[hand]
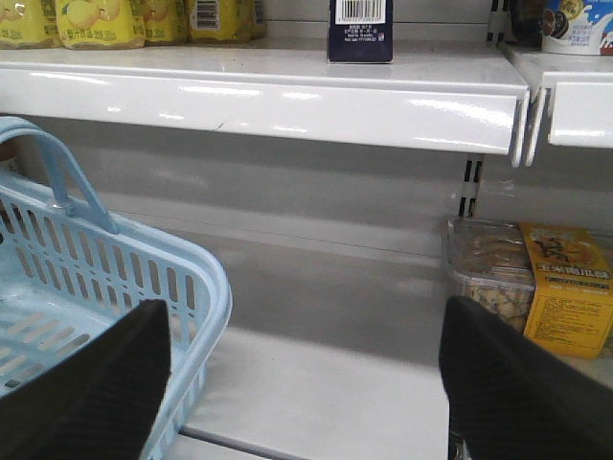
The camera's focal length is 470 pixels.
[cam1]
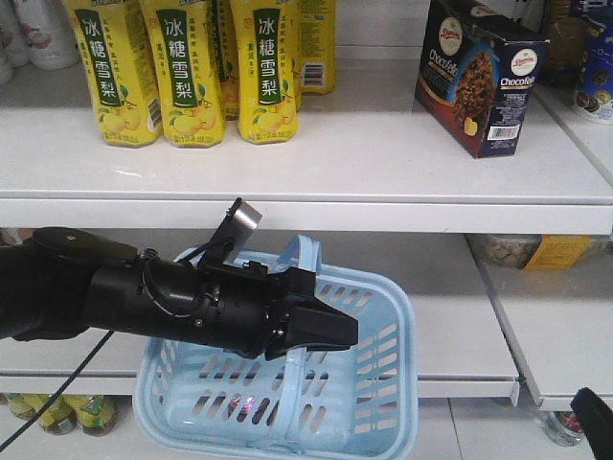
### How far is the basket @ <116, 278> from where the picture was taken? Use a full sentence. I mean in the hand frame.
Relative to the camera, the basket @ <116, 278> sits at a depth of 42.5 centimetres.

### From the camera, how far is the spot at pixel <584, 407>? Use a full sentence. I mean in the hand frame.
The spot at pixel <584, 407> is at a depth of 7.2 centimetres.

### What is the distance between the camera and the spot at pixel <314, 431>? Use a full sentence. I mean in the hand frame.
Seen from the camera, the spot at pixel <314, 431> lies at a depth of 41.8 centimetres.

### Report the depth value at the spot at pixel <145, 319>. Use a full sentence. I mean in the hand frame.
Looking through the camera, the spot at pixel <145, 319> is about 10.0 centimetres away.

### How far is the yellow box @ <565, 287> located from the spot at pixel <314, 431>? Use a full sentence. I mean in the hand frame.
The actual distance between the yellow box @ <565, 287> and the spot at pixel <314, 431> is close to 27.4 centimetres.

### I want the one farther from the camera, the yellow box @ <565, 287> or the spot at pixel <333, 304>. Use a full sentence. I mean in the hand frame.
Out of the yellow box @ <565, 287> and the spot at pixel <333, 304>, the one further from the camera is the spot at pixel <333, 304>.

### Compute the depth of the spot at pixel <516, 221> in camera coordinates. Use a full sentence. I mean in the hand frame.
Along the camera's viewing axis, the spot at pixel <516, 221> is 60.0 centimetres out.

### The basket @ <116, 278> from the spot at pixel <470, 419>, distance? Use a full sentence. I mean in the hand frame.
The 3D distance between the basket @ <116, 278> and the spot at pixel <470, 419> comes to 38.5 centimetres.

